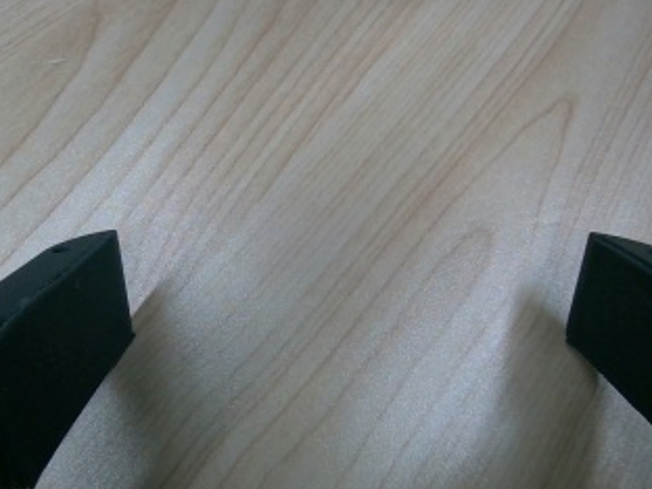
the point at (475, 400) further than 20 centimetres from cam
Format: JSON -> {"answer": false}
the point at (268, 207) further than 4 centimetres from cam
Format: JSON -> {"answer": true}
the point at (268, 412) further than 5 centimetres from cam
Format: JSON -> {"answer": true}
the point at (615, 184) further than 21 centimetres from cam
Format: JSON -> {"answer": false}
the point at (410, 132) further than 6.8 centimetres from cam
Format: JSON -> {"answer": true}
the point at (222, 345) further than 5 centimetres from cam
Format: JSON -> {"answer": true}
